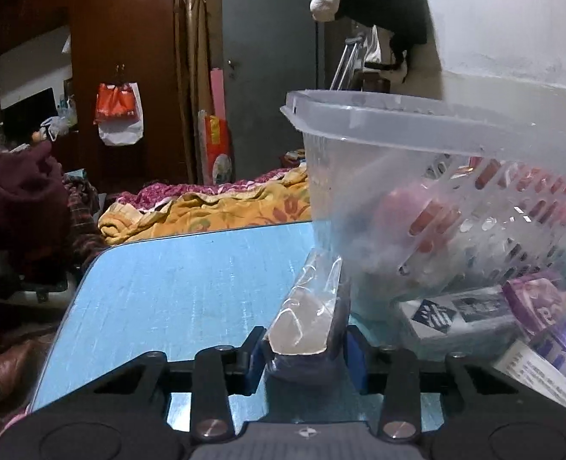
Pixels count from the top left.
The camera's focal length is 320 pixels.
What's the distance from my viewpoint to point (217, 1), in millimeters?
2005 millimeters.

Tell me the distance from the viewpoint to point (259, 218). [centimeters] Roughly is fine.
91 centimeters.

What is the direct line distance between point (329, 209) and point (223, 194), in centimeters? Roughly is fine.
95 centimeters.

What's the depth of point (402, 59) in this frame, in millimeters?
1128 millimeters.

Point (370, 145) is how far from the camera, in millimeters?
136 millimeters.

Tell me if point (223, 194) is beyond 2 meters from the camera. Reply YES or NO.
NO.

